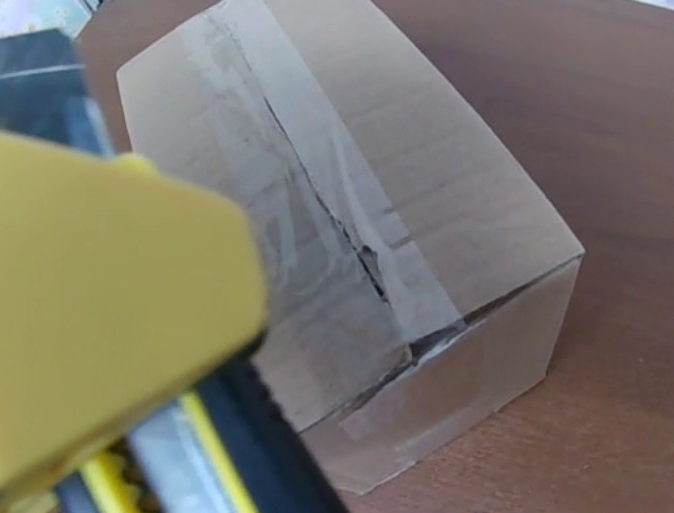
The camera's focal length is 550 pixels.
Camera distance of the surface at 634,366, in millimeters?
around 286 millimeters

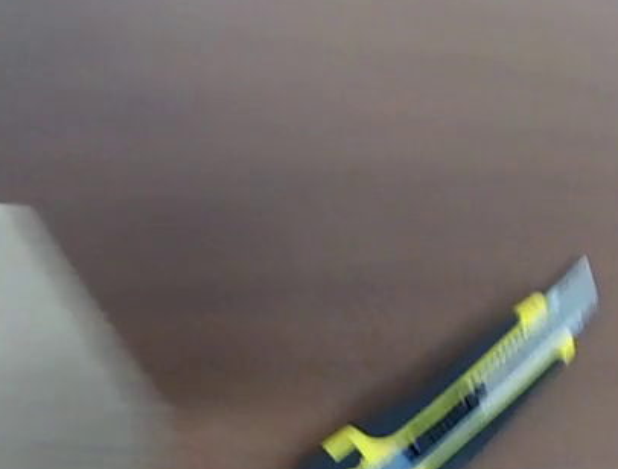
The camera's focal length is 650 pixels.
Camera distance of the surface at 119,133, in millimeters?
around 291 millimeters

